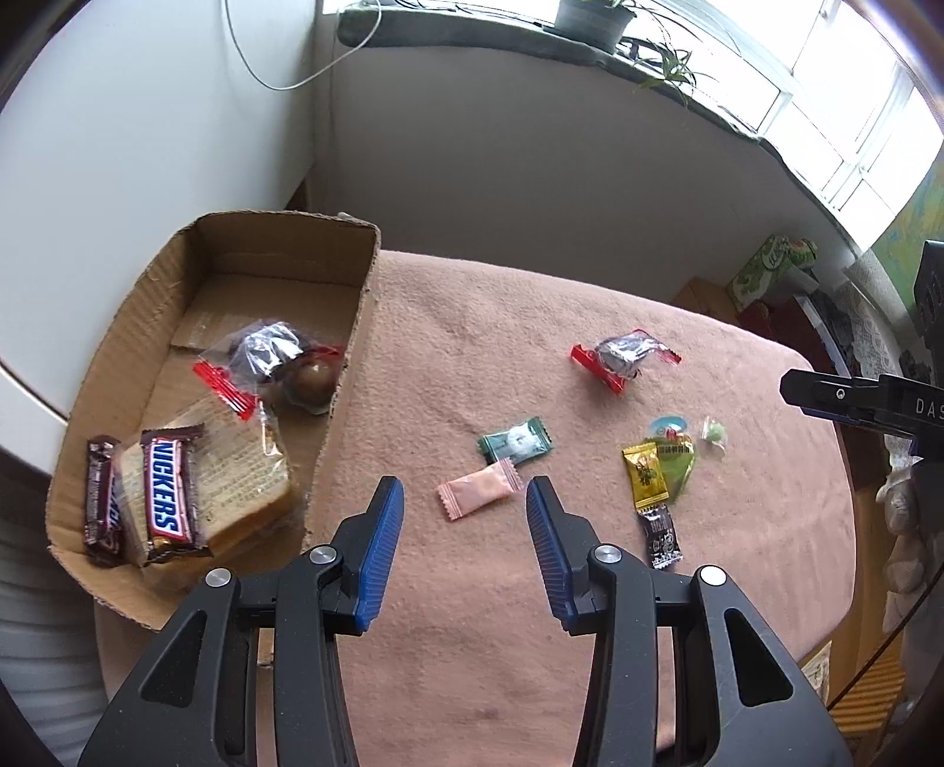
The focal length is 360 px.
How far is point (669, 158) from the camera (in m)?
0.526
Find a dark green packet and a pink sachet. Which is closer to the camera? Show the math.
Dark green packet: at (525, 441), depth ≈ 23.0 cm
Pink sachet: at (466, 494), depth ≈ 20.7 cm
Comparison: 20.7 < 23.0
Closer: pink sachet
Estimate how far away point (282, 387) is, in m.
0.203
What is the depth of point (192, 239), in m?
0.203
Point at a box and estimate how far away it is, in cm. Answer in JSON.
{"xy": [230, 270], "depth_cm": 24.3}
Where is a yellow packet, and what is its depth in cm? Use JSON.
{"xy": [647, 480], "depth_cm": 22.9}
